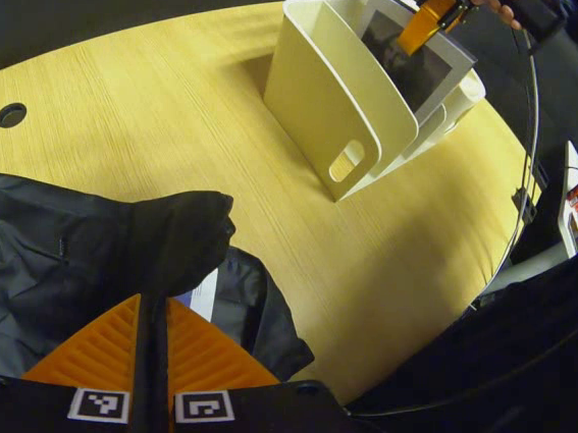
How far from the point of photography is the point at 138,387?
0.077 meters

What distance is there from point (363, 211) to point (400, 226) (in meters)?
0.072

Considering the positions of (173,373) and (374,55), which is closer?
(173,373)

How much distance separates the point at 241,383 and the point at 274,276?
32.1cm

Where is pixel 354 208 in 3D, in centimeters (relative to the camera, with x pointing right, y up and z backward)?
(9.9, 1.1, -48.4)

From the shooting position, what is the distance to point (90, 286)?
28.7 centimetres

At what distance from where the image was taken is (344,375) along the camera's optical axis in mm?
393

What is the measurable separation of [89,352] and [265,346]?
278 mm

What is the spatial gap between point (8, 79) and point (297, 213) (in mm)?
573

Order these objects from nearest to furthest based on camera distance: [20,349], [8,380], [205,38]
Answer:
1. [8,380]
2. [20,349]
3. [205,38]

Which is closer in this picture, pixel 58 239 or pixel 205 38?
pixel 58 239

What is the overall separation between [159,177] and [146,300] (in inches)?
12.38

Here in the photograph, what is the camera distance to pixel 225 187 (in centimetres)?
43.0

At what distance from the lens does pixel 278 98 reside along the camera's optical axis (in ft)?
1.545

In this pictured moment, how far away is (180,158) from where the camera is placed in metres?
0.426

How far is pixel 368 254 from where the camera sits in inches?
18.28

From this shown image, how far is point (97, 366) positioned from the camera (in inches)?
3.13

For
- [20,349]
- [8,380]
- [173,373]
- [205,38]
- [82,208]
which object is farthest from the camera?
[205,38]

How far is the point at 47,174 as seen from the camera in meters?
0.351

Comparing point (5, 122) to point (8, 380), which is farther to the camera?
point (5, 122)

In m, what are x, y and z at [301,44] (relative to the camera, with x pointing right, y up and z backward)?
(0.034, 0.233, -0.357)

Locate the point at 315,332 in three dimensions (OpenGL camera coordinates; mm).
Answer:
(46, -166, -401)

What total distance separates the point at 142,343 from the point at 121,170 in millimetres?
363
